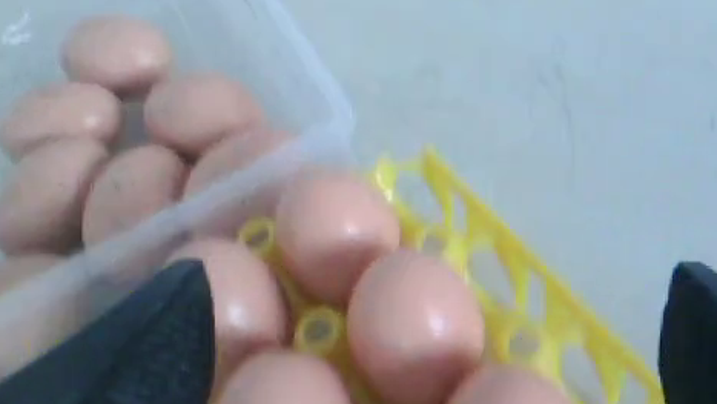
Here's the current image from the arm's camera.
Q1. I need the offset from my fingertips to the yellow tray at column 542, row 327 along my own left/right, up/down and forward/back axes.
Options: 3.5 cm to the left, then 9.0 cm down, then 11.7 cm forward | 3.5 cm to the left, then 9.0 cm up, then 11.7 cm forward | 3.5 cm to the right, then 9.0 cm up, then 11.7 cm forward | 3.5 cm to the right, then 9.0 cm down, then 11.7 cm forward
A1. 3.5 cm to the right, then 9.0 cm down, then 11.7 cm forward

